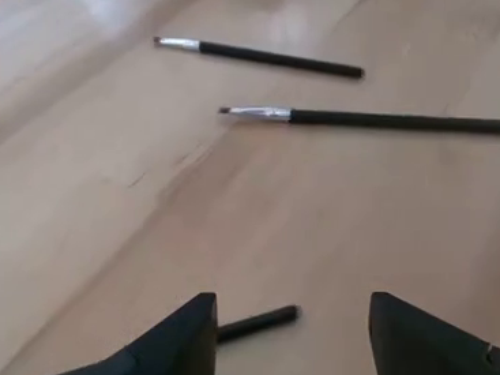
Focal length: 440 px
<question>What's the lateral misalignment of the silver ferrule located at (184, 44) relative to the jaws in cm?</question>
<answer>left by 5.6 cm</answer>
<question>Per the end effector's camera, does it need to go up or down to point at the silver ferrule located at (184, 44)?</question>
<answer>up</answer>
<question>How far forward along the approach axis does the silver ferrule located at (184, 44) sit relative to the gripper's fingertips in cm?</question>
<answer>20.8 cm</answer>
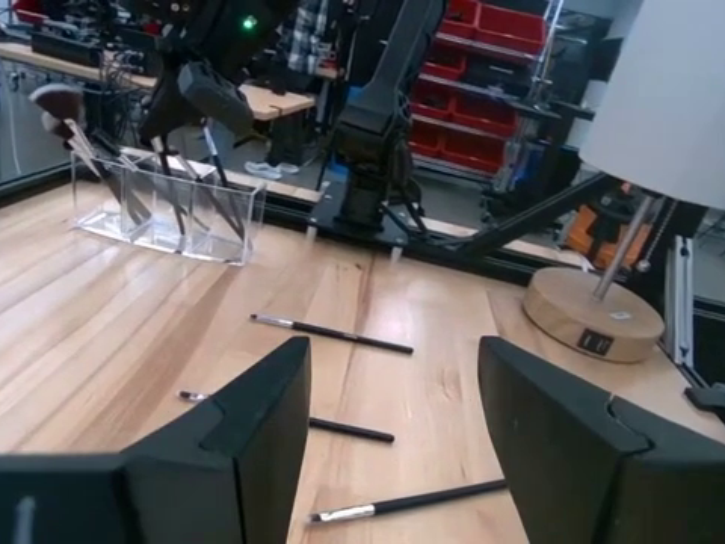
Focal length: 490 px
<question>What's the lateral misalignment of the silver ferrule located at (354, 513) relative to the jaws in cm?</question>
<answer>left by 1.0 cm</answer>
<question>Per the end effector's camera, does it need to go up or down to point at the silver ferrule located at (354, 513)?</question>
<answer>down</answer>
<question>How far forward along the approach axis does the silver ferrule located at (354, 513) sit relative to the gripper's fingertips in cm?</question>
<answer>10.6 cm</answer>
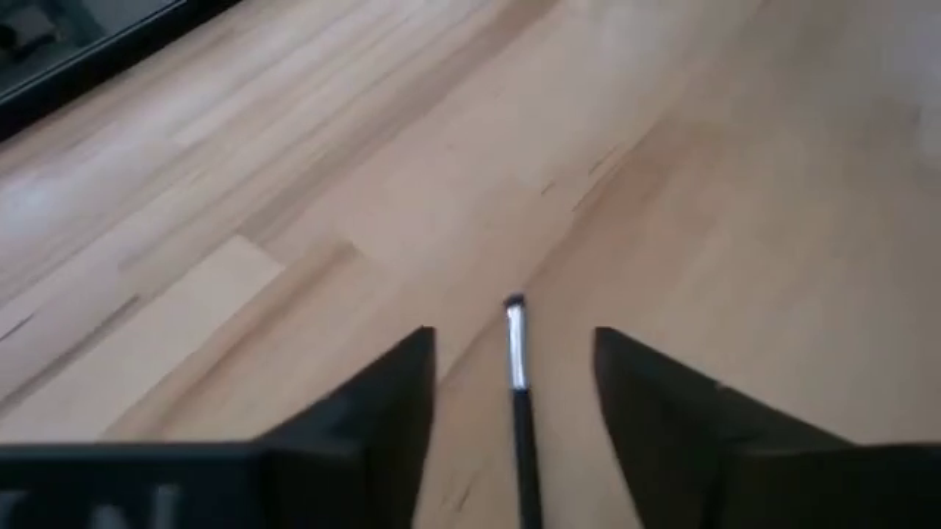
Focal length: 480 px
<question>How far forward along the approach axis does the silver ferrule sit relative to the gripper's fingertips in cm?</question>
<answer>6.2 cm</answer>
